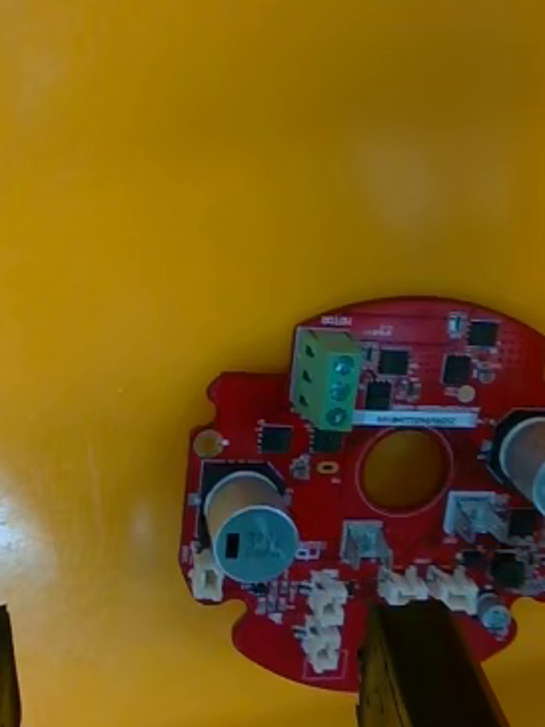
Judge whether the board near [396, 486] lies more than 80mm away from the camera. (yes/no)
Yes.
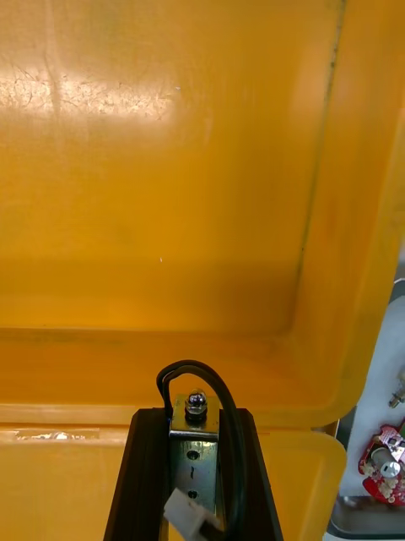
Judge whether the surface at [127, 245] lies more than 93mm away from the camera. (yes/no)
Yes.
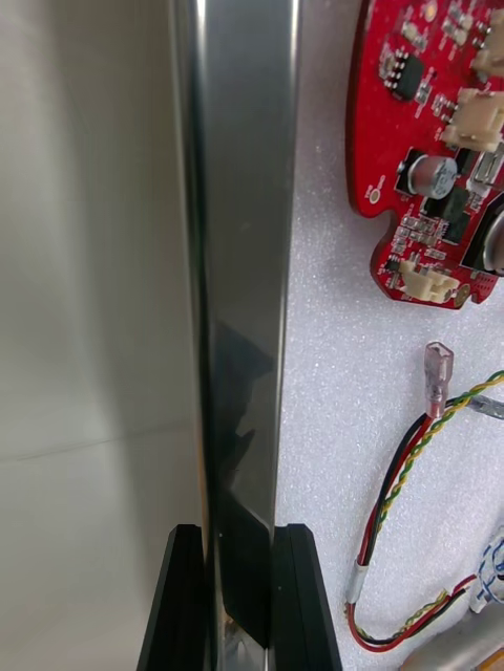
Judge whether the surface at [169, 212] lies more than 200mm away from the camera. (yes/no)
No.
